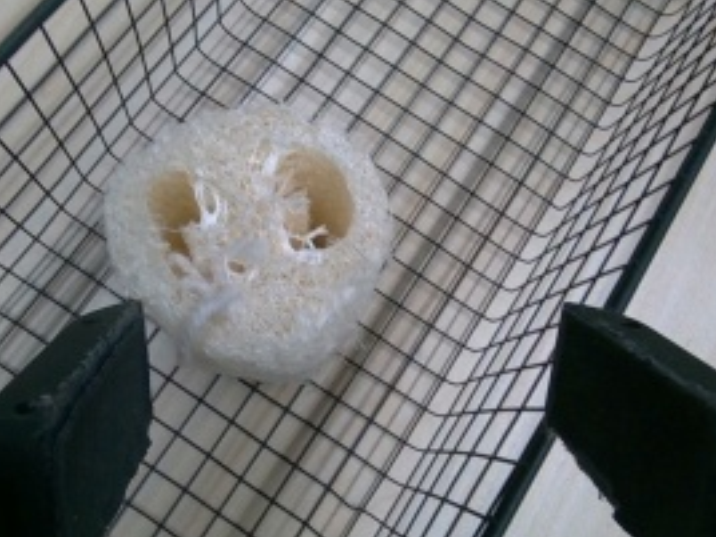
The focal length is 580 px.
### With the gripper opened to 5 in, will the loofah fit between the fingers? (yes/no)
yes

### Let me know the depth of the loofah.
approx. 4.8 in

